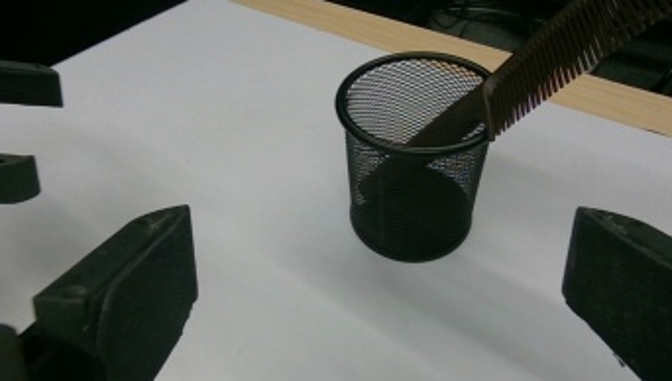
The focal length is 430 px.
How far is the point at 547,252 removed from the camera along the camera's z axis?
268 millimetres

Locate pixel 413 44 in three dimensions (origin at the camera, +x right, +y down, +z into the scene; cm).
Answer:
(8.9, -16.8, 49.0)

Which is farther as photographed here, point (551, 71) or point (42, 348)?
point (551, 71)

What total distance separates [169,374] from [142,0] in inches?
51.75

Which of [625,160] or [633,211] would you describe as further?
[625,160]

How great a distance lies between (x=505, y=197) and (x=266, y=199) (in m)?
0.172

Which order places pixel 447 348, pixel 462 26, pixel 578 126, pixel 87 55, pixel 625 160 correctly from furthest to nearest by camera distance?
1. pixel 462 26
2. pixel 87 55
3. pixel 578 126
4. pixel 625 160
5. pixel 447 348

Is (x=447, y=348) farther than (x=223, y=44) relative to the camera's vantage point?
No

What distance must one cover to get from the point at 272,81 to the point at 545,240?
0.283 metres

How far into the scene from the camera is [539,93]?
18.7 centimetres

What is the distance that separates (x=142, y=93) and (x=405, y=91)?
0.936ft

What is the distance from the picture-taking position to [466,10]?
1805 mm

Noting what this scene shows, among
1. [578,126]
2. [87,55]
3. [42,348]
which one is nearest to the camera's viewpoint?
[42,348]

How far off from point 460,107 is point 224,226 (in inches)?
7.00

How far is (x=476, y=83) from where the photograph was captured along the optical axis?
242mm

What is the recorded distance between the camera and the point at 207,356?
0.782ft

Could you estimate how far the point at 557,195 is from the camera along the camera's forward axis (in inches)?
11.72

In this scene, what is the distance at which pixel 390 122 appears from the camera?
0.880 ft

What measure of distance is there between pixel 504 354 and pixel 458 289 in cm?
4.4

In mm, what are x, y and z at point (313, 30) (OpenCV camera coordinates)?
(-25, -181, 486)

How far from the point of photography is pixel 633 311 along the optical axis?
0.244 ft

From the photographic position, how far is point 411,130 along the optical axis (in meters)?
0.271

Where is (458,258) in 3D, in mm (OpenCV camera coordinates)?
(78, 43, 270)
